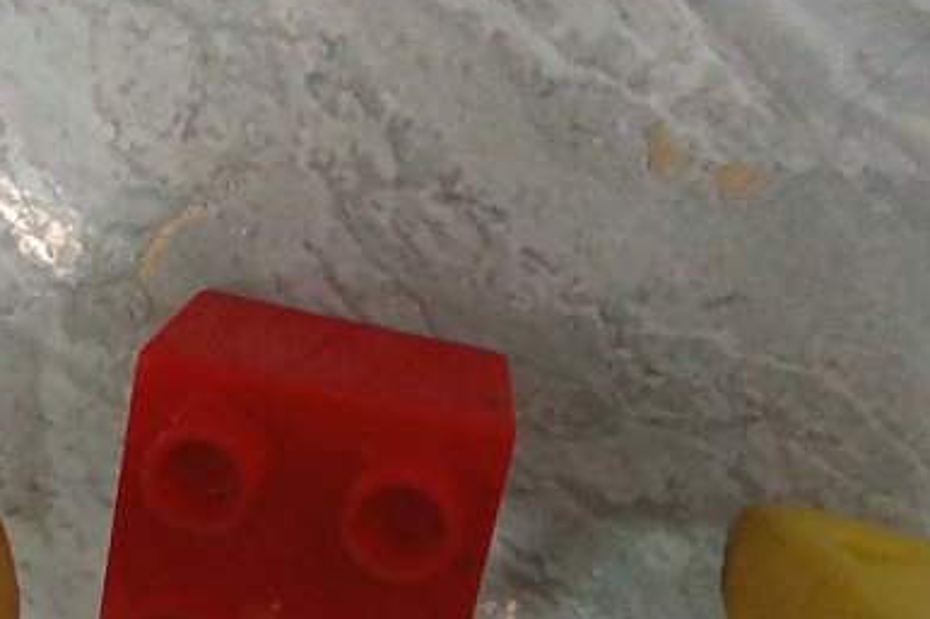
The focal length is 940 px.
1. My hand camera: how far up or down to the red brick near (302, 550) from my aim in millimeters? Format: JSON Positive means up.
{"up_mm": 13}
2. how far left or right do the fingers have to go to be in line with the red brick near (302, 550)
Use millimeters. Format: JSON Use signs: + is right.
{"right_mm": -6}
